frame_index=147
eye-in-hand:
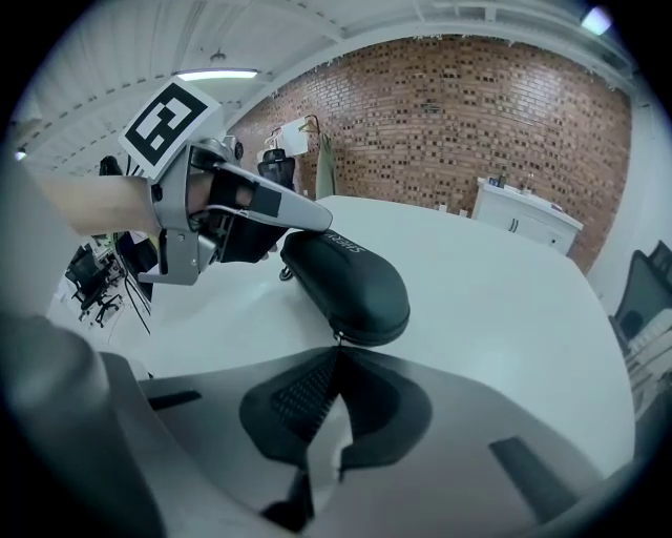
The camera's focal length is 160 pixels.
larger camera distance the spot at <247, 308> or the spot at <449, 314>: spot at <247, 308>
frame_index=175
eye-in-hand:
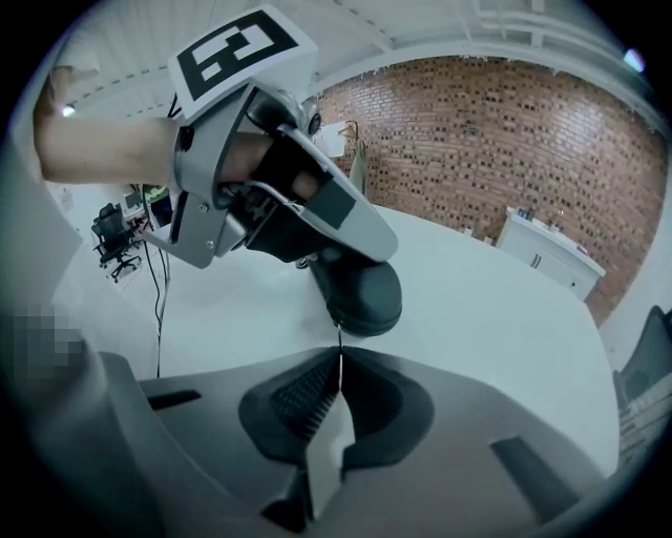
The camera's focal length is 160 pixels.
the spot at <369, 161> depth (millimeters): 2043
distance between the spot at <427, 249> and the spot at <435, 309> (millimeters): 154
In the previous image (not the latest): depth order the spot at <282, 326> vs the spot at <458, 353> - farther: spot at <282, 326>
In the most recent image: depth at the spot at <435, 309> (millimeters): 163
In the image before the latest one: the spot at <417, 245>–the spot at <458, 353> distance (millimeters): 180
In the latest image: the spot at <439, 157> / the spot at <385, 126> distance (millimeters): 844
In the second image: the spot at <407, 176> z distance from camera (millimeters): 1728
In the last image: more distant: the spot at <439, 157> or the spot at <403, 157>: spot at <403, 157>
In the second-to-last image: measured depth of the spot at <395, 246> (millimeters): 249
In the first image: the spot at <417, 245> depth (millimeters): 245
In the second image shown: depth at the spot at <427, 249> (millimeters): 279
